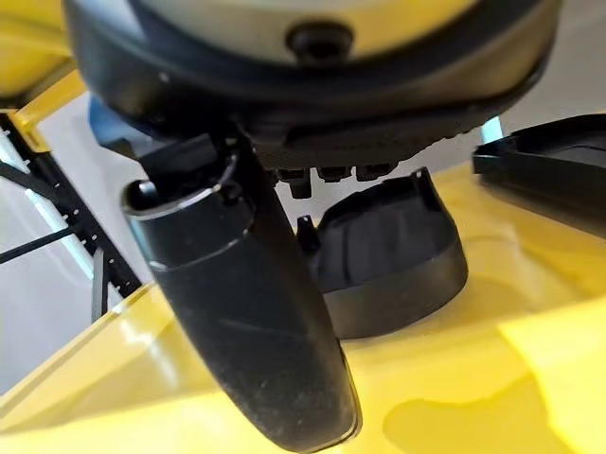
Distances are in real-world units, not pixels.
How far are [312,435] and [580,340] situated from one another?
0.422 feet

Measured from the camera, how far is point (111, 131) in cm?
5.4

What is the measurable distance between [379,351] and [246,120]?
0.16 metres

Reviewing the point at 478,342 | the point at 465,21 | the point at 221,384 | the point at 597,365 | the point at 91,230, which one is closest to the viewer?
the point at 465,21

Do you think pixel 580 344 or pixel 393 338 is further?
pixel 393 338

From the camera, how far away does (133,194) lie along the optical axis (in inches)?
2.11

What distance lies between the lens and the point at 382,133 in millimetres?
60

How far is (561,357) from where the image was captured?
0.394 feet

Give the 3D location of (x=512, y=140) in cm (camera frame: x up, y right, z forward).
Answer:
(10.8, 23.7, 32.3)

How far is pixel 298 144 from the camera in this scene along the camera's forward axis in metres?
0.06

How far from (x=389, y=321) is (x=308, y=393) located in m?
0.12

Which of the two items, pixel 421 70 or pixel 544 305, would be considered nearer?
pixel 421 70

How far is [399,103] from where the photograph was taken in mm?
51

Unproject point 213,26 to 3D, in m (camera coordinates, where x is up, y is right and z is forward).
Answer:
(0.029, -0.012, 0.040)

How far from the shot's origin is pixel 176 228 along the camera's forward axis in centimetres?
4.9

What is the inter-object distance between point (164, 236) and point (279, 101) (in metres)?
0.03

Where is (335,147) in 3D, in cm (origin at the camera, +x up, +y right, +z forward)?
(2.0, 0.8, 6.5)

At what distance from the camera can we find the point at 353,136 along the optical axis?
0.197 feet

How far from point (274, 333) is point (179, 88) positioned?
1.88 inches

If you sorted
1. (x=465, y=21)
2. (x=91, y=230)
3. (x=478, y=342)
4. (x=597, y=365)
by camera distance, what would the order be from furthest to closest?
(x=91, y=230)
(x=478, y=342)
(x=597, y=365)
(x=465, y=21)

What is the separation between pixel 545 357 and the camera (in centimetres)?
12.4

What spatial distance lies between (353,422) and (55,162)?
0.76 meters

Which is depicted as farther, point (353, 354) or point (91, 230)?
point (91, 230)
